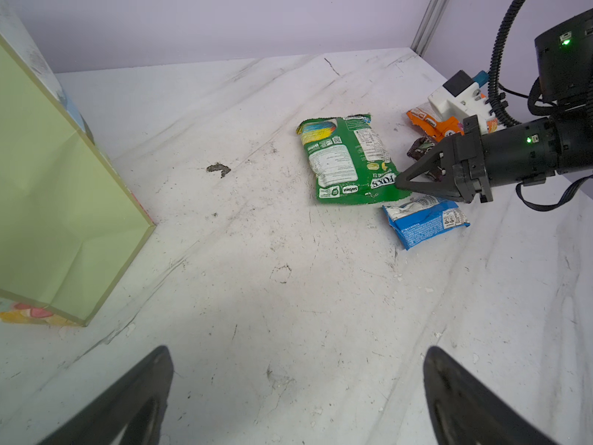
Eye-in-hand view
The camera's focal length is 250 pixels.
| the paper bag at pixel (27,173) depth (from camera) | 157 millimeters. |
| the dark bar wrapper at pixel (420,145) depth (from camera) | 393 millimeters. |
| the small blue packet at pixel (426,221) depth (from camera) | 322 millimeters. |
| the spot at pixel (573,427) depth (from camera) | 237 millimeters. |
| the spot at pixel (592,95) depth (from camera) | 196 millimeters. |
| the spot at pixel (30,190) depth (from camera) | 162 millimeters. |
